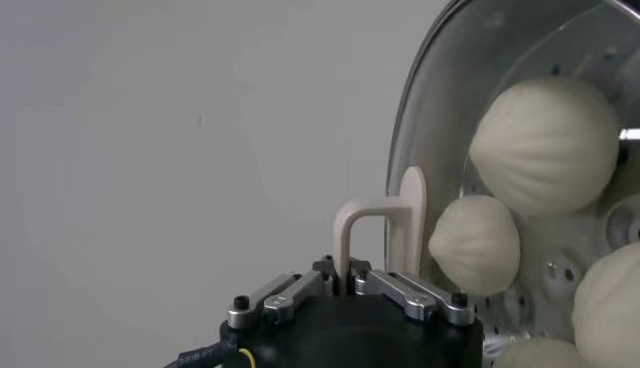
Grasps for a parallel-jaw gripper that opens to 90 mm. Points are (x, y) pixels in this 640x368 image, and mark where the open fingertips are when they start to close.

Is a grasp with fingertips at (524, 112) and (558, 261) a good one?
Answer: No

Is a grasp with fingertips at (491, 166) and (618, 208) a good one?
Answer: Yes

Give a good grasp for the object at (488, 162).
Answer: [[526, 222], [552, 61]]

